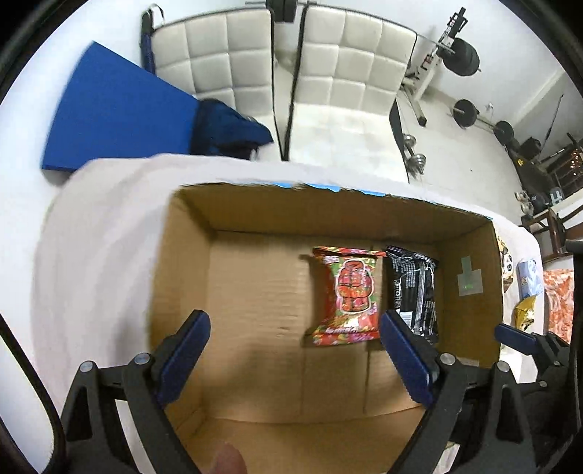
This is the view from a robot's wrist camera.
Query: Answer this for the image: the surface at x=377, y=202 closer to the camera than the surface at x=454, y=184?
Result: Yes
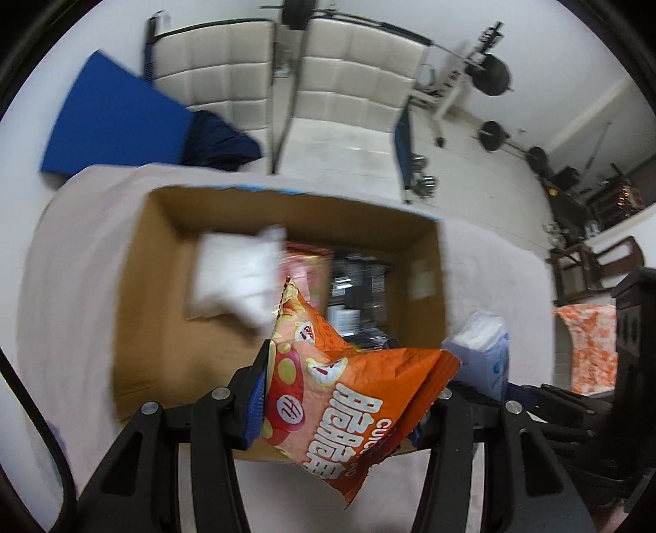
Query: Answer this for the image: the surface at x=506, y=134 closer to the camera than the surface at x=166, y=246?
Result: No
